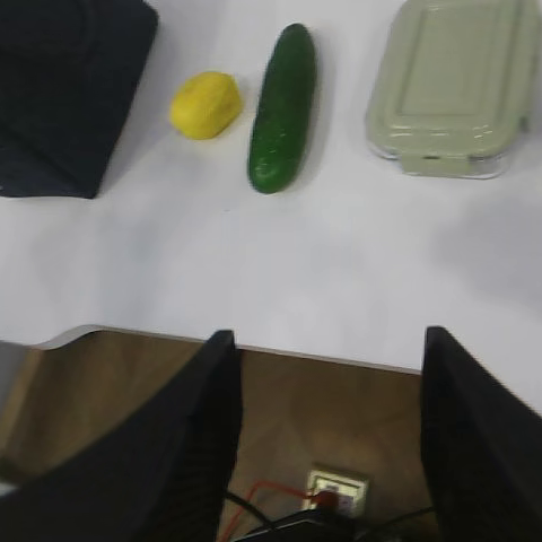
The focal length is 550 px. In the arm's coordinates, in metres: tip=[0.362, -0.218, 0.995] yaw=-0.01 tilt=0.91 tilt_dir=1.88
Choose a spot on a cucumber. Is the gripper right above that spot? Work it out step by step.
Cucumber: pixel (290, 76)
Going straight down, the gripper lands at: (471, 447)
Offset right in the picture ≈ -0.107 m
Offset up in the picture ≈ 0.288 m
Picture right, in the arm's axes = (cos(yaw), sin(yaw)) = (cos(-0.01), sin(-0.01)) = (1.000, -0.010)
Picture up, in the arm's axes = (-sin(yaw), cos(yaw)) = (0.010, 1.000)
Move = offset right × picture right + offset up × picture up = -0.107 × (1.000, -0.010) + 0.288 × (0.010, 1.000) = (-0.104, 0.289) m
New position = tip + move = (0.362, -0.218) + (-0.104, 0.289) = (0.258, 0.071) m
Distance to move = √((-0.104)² + 0.289²) = 0.307 m
Lined up (within 0.02 m)? 0.307 ≥ 0.02, so no
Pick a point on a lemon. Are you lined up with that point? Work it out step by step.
Lemon: pixel (208, 102)
Going straight down, the gripper lands at: (471, 447)
Offset right in the picture ≈ -0.186 m
Offset up in the picture ≈ 0.287 m
Picture right, in the arm's axes = (cos(yaw), sin(yaw)) = (cos(-0.01), sin(-0.01)) = (1.000, -0.010)
Picture up, in the arm's axes = (-sin(yaw), cos(yaw)) = (0.010, 1.000)
Move = offset right × picture right + offset up × picture up = -0.186 × (1.000, -0.010) + 0.287 × (0.010, 1.000) = (-0.183, 0.289) m
New position = tip + move = (0.362, -0.218) + (-0.183, 0.289) = (0.179, 0.071) m
Distance to move = √((-0.183)² + 0.289²) = 0.342 m
Lined up (within 0.02 m)? 0.342 ≥ 0.02, so no
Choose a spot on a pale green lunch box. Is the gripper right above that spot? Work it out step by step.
Pale green lunch box: pixel (451, 101)
Going straight down, the gripper lands at: (471, 447)
Offset right in the picture ≈ 0.018 m (measured in the arm's xy plane; from this camera angle, the point appears left of the landing spot)
Offset up in the picture ≈ 0.206 m
Picture right, in the arm's axes = (cos(yaw), sin(yaw)) = (cos(-0.01), sin(-0.01)) = (1.000, -0.010)
Picture up, in the arm's axes = (-sin(yaw), cos(yaw)) = (0.010, 1.000)
Move = offset right × picture right + offset up × picture up = 0.018 × (1.000, -0.010) + 0.206 × (0.010, 1.000) = (0.020, 0.206) m
New position = tip + move = (0.362, -0.218) + (0.020, 0.206) = (0.382, -0.012) m
Distance to move = √(0.020² + 0.206²) = 0.207 m
Lined up (within 0.02 m)? 0.207 ≥ 0.02, so no
